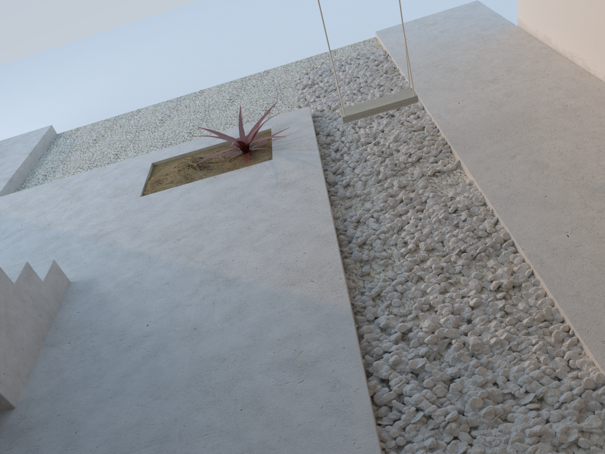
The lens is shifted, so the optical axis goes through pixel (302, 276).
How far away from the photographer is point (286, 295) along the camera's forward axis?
2544mm

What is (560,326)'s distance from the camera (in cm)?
210

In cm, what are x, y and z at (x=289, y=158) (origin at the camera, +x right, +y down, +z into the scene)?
(-9, -83, 366)

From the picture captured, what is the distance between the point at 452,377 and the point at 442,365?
65 mm

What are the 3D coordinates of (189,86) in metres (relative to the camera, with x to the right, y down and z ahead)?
(-1.76, -2.96, 8.15)

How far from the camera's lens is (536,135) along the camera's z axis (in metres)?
3.14

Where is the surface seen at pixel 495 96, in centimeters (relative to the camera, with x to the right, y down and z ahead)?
(136, -126, 366)

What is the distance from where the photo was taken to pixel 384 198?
10.2ft

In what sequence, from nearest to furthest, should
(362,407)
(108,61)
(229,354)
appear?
(362,407), (229,354), (108,61)

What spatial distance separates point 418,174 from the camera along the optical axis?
3.22m

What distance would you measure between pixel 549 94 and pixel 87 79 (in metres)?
9.46

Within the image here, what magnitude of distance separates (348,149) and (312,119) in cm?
59

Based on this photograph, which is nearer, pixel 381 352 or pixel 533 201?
pixel 381 352

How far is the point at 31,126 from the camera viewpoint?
888 cm

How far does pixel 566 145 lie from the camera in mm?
2981

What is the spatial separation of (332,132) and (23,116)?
788 centimetres

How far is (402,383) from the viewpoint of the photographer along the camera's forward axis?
6.68ft

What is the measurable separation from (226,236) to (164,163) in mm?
1490

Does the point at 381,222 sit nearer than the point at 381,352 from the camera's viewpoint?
No

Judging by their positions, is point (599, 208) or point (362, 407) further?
point (599, 208)

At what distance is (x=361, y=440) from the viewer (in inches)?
72.5

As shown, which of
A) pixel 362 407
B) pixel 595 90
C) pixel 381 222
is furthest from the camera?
pixel 595 90

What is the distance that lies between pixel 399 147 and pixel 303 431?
2.26 metres
